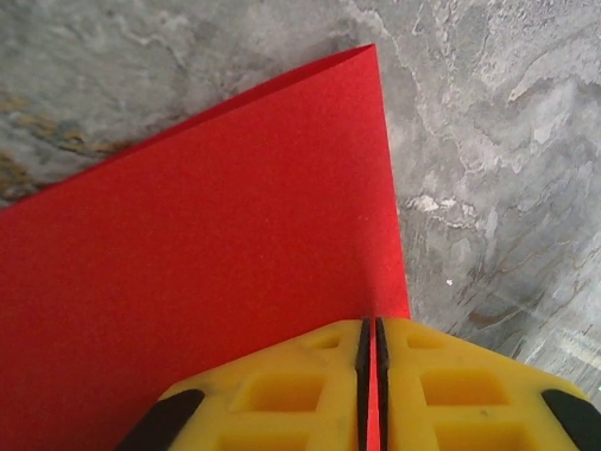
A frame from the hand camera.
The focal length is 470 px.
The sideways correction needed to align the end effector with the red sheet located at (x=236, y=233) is 2.0 cm left.
